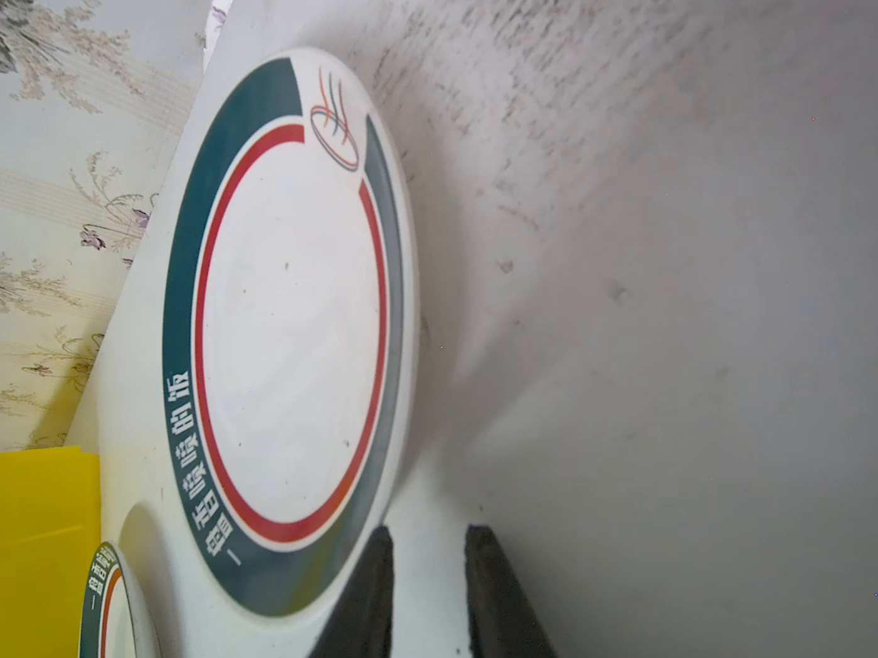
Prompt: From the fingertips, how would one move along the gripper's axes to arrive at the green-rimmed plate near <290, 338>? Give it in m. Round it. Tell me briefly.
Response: The fingertips need to go 0.05 m to the left, 0.01 m up and 0.07 m forward.

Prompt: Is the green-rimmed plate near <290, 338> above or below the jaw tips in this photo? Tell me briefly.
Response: The green-rimmed plate near <290, 338> appears above the jaw tips in the photo.

